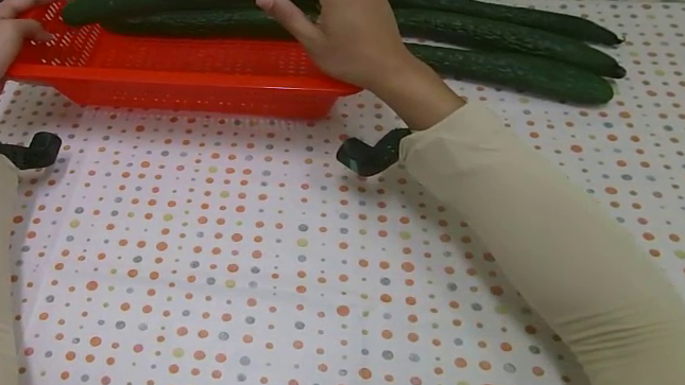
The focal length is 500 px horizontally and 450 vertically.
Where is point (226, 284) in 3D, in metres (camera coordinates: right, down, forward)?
(-0.098, 0.086, 0.432)

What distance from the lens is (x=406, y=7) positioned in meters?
0.565

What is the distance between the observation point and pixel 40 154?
42.8cm

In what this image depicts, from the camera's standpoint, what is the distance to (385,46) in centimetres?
37.6

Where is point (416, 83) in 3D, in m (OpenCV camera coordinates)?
(0.052, -0.087, 0.371)

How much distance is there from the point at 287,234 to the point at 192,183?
0.108 metres

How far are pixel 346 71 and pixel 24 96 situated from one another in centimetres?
39.2

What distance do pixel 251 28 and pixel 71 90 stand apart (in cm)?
21.9

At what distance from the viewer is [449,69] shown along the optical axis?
1.779 ft

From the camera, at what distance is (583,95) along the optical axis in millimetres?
526

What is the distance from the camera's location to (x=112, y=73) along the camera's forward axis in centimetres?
50.9

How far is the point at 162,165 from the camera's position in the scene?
19.08 inches

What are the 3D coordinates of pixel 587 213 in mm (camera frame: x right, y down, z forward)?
(147, 12, 355)

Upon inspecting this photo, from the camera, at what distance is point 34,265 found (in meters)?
0.423

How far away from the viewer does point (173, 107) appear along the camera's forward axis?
1.720 ft
